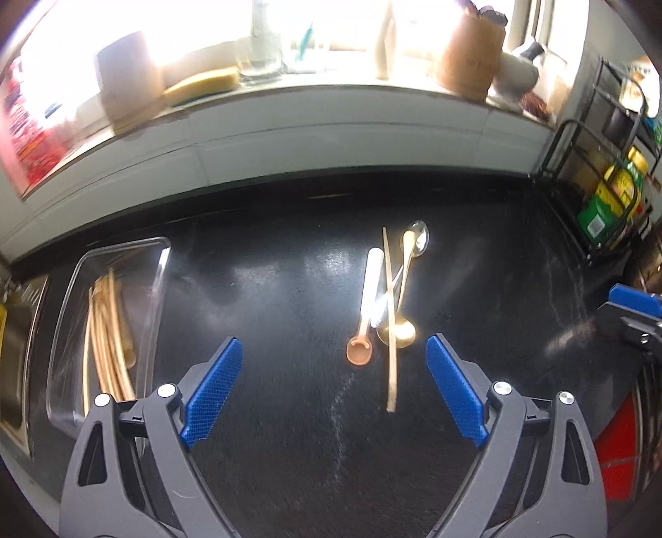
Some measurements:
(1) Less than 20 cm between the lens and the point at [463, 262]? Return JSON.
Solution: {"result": false}
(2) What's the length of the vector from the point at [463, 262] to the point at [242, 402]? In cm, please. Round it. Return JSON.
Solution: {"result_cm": 32}
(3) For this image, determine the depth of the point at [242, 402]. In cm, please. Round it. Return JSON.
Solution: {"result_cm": 22}
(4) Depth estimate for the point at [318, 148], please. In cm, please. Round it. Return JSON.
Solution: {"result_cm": 33}
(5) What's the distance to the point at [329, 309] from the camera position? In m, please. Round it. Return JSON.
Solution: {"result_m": 0.28}
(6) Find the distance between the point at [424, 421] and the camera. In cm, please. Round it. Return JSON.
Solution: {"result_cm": 21}
